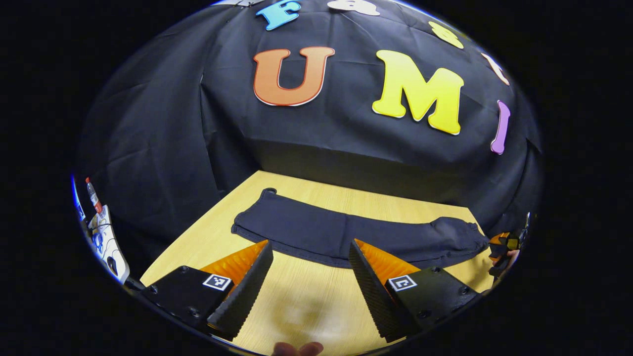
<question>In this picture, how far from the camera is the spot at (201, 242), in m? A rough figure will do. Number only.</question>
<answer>0.33</answer>
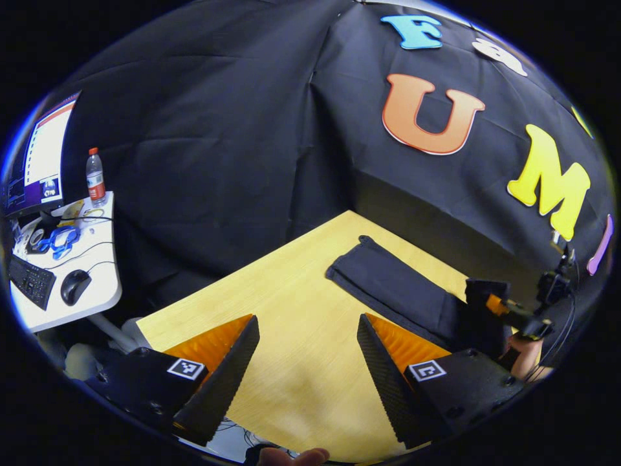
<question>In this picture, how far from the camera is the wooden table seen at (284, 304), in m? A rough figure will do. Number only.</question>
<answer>0.37</answer>
